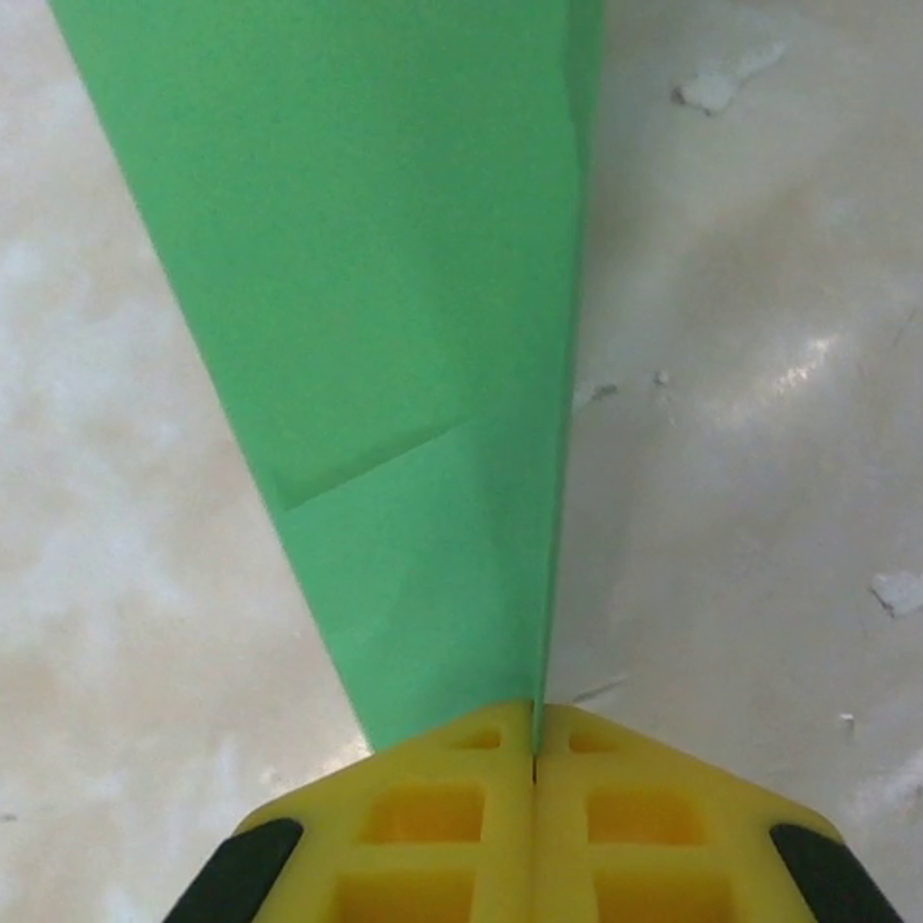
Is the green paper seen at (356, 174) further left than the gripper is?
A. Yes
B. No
A

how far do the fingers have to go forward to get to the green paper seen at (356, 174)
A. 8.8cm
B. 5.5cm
B

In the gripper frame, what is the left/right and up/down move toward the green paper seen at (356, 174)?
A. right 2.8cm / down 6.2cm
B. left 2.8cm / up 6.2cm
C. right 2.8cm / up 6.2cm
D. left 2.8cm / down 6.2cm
B

